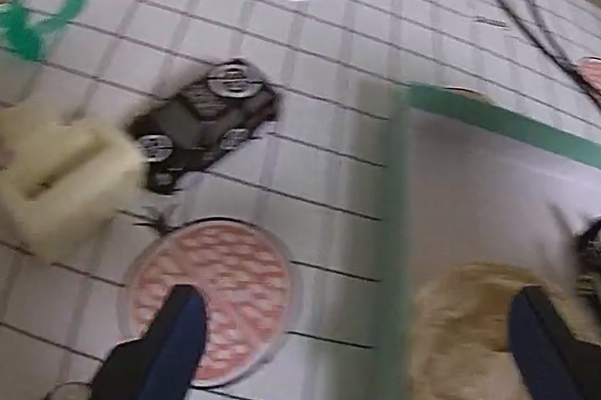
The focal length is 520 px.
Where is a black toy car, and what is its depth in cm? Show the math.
Location: (222, 107)
Edges: (179, 91), (223, 156)
Apparent size = √((223 − 179)² + (156 − 91)²) = 78 px
Real size ≈ 3.2 cm
Distance from the camera = focal length × real size / apparent size = 520 × 3.2 / 78 = 21.3 cm
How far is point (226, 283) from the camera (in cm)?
19.0
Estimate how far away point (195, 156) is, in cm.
19.4
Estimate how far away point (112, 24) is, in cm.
23.5
